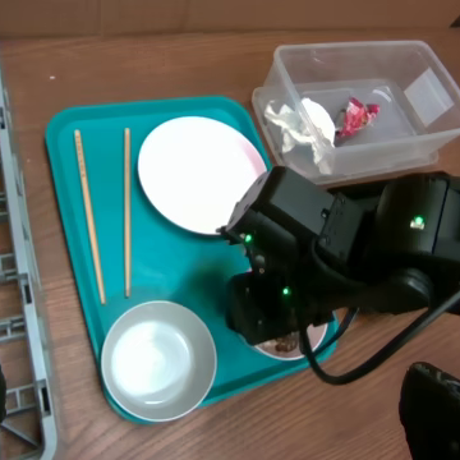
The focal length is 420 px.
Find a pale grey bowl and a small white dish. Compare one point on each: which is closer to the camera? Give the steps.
Pale grey bowl: at (159, 353), depth ≈ 46.8 cm
Small white dish: at (201, 165), depth ≈ 59.2 cm
Compare the depths: 46.8 < 59.2
Closer: pale grey bowl
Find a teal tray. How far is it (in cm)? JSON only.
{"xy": [184, 280], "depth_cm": 51.9}
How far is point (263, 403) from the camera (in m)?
0.486
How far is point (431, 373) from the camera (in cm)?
8.5
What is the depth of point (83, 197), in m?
0.526
